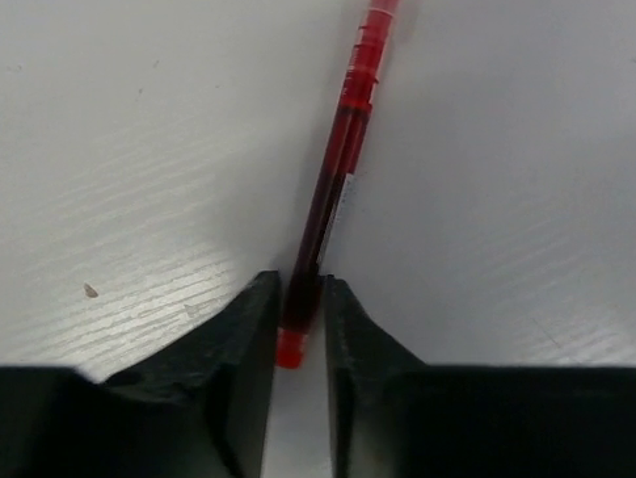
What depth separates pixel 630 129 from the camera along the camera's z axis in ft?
0.48

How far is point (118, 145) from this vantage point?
0.15 metres

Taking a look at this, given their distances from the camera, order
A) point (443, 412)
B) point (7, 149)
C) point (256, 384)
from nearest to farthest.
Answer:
point (443, 412)
point (256, 384)
point (7, 149)

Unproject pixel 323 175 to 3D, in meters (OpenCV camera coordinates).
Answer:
(0.001, -0.018, 0.144)

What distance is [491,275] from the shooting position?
0.498 ft

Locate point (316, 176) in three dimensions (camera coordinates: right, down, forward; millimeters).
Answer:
(0, -18, 148)

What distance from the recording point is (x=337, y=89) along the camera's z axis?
145 mm

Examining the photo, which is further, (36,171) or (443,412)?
(36,171)

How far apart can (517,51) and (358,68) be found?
0.05 m

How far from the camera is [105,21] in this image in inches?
5.57

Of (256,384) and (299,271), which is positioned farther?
(299,271)

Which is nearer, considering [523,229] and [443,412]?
[443,412]

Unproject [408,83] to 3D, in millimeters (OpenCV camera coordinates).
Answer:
(26, -44, 145)

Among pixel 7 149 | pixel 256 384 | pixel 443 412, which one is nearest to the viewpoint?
pixel 443 412

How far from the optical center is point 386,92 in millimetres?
145

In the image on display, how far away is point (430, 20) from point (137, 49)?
0.272ft

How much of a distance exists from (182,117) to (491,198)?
91 millimetres

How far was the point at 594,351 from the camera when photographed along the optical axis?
0.509 ft

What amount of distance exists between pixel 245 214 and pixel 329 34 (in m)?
0.06

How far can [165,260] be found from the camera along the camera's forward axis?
0.491ft

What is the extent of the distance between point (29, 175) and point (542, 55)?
5.92 inches

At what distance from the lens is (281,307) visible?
0.15 meters

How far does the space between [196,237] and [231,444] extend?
76 millimetres
